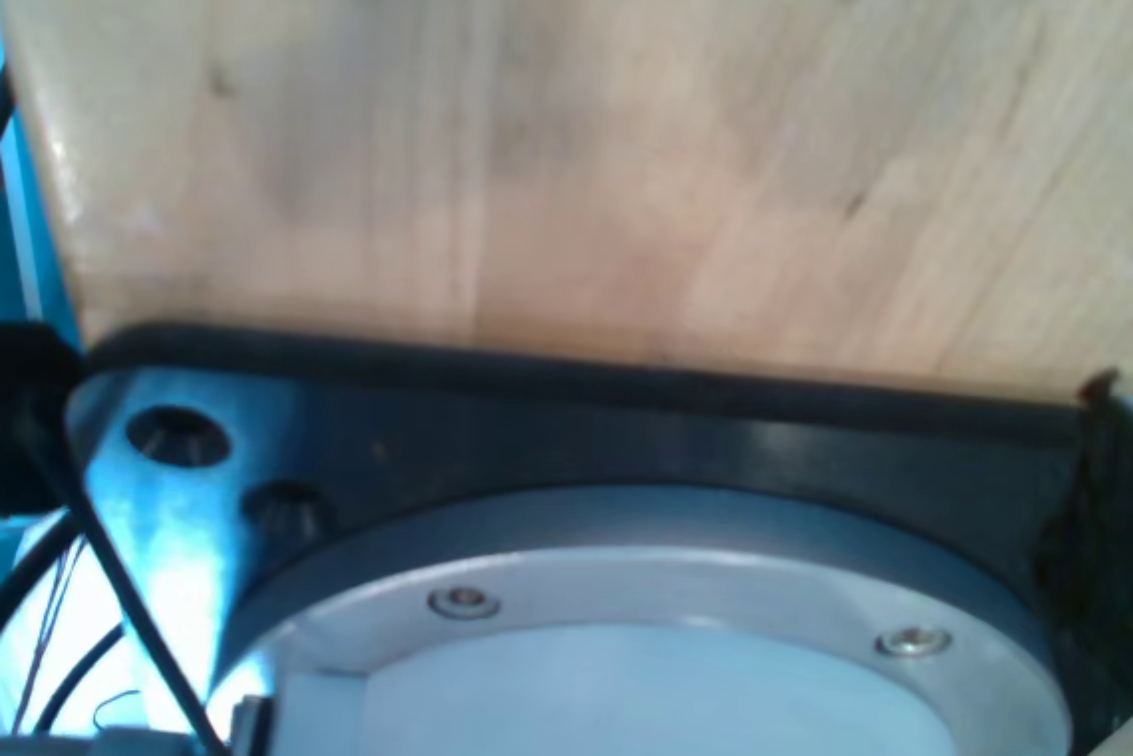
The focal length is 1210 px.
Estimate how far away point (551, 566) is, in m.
0.136
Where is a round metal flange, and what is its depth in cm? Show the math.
Pixel: (847, 587)
Edges: (284, 571), (1050, 674)
Size in the image = sqrt((1050 - 284)^2 + (674 - 571)^2) = 773 px
Physical size ≈ 9.5 cm
Distance = focal length * physical size / size in the image = 1210 * 9.5 / 773 = 14.9 cm
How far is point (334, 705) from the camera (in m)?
0.150
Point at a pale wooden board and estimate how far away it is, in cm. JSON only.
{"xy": [808, 130], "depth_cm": 11.0}
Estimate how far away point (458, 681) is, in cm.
14.0
